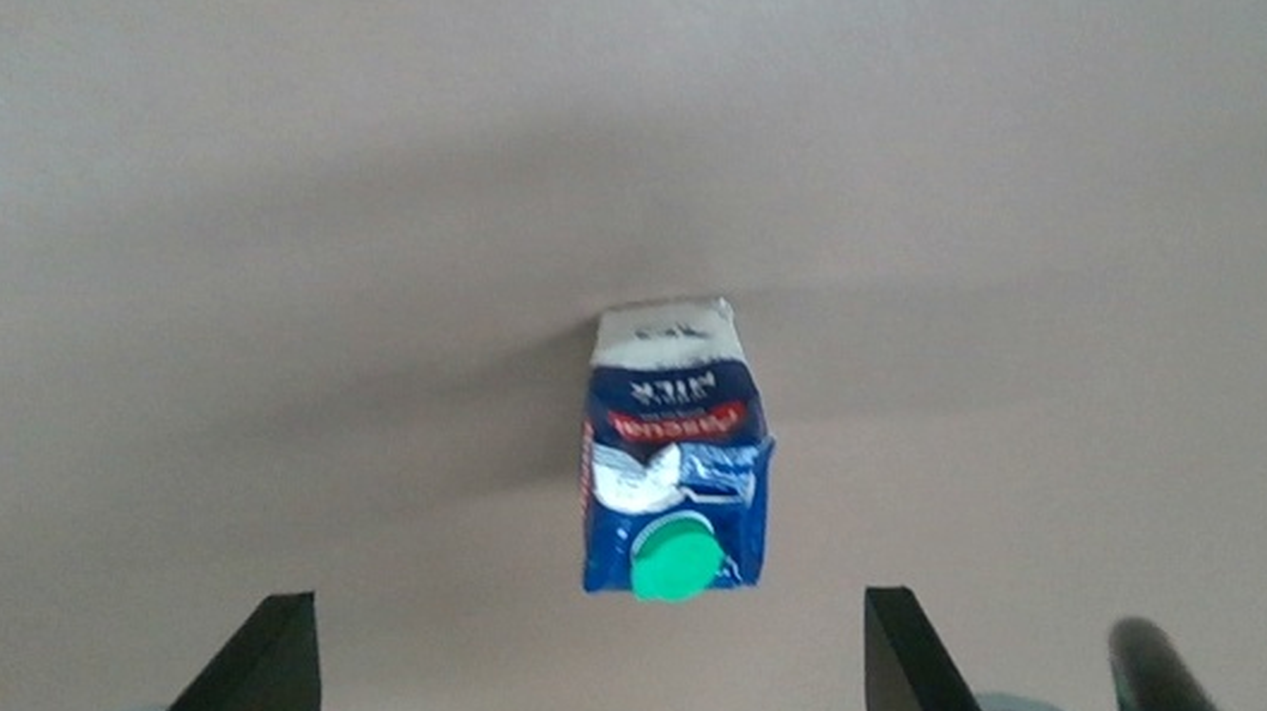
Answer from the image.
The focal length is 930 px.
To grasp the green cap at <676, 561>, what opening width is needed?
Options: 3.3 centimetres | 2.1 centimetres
3.3 centimetres
